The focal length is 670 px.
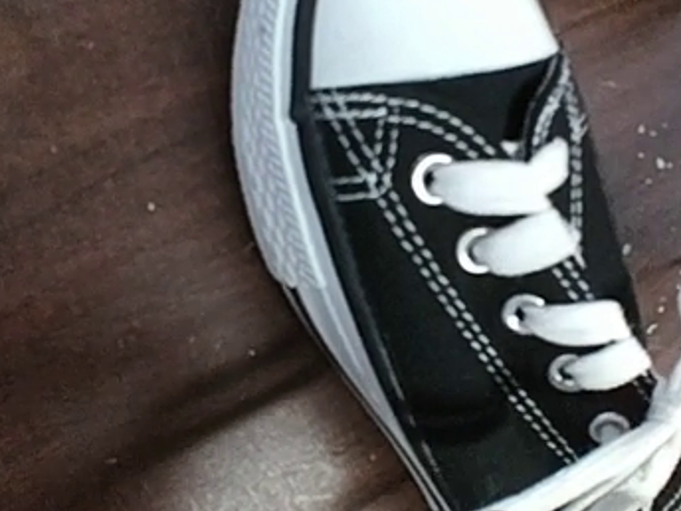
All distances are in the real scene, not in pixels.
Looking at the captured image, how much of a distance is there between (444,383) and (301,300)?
33 millimetres

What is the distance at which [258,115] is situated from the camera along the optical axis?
0.405 feet

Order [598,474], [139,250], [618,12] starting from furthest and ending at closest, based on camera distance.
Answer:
[618,12] → [139,250] → [598,474]

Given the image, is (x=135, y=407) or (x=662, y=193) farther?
(x=662, y=193)

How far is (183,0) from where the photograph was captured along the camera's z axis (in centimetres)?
13.6

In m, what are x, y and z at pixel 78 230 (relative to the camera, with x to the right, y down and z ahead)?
(-0.051, -0.004, 0.124)

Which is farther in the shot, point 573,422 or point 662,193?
point 662,193

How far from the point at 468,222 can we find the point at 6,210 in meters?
0.088

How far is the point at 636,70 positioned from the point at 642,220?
0.056 metres

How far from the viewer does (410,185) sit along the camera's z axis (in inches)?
4.68

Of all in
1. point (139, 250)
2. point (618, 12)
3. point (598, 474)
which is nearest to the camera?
point (598, 474)

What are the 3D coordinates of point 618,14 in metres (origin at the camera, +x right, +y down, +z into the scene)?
(0.099, -0.087, 0.214)

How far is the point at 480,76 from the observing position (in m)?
0.126

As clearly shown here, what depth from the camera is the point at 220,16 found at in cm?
14.1

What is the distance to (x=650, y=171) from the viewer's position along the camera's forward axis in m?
0.216

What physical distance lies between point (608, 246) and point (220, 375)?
0.099 metres

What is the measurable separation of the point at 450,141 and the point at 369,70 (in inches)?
0.78

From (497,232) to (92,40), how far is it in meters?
0.090

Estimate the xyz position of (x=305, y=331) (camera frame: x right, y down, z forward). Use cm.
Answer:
(-0.8, 1.7, 14.7)

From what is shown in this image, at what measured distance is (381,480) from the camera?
15.3 cm

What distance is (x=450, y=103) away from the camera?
121 mm

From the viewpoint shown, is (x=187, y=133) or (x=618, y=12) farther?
(x=618, y=12)

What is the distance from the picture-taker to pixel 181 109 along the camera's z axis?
0.136m
